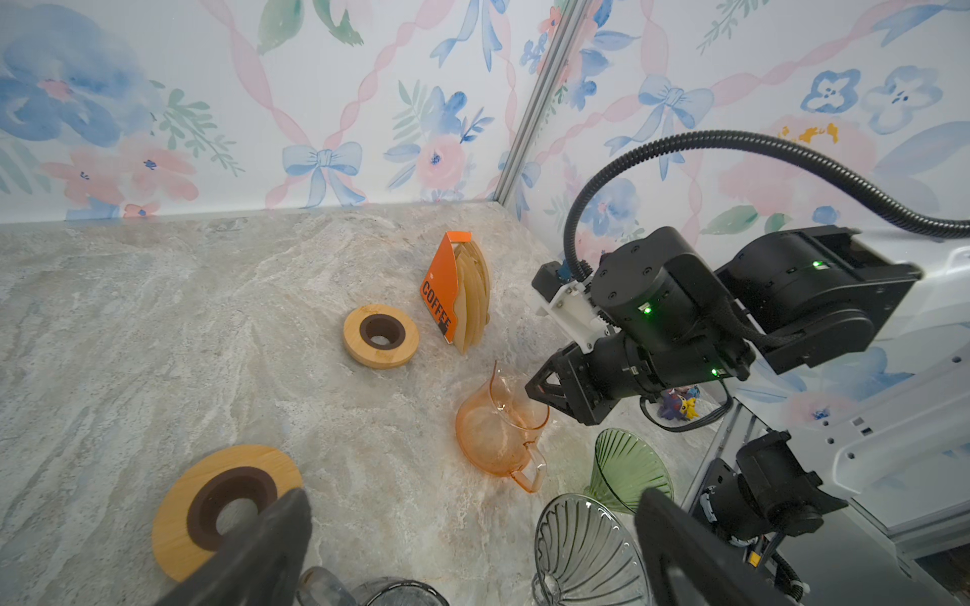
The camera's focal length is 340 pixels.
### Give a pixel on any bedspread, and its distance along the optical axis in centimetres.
I'd need a view that shows the bedspread, and this one doesn't.

